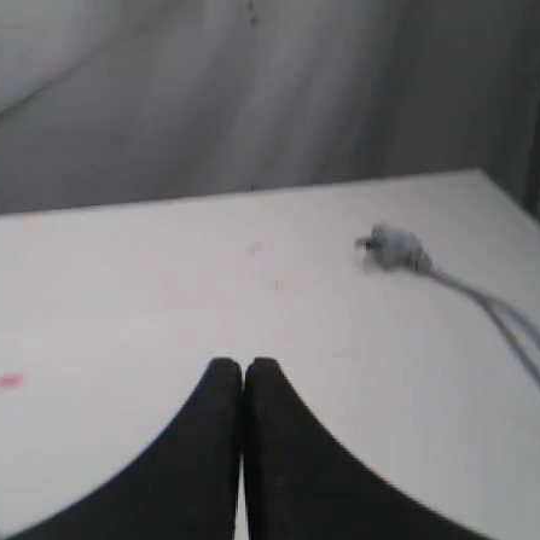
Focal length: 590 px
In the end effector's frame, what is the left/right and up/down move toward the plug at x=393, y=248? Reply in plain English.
Go 14.2 centimeters to the right and 9.4 centimeters down.

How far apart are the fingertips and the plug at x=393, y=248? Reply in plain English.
approx 42.7 centimeters

